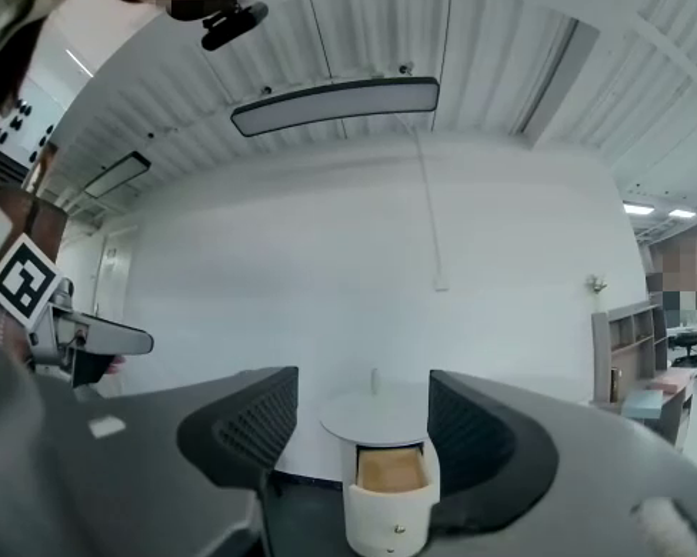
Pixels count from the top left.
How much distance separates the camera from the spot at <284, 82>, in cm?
105.0

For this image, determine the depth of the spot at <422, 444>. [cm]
65.9

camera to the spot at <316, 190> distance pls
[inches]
58.7

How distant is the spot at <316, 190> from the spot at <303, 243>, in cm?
42.0

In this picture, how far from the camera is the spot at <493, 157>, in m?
1.284

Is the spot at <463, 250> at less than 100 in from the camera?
yes

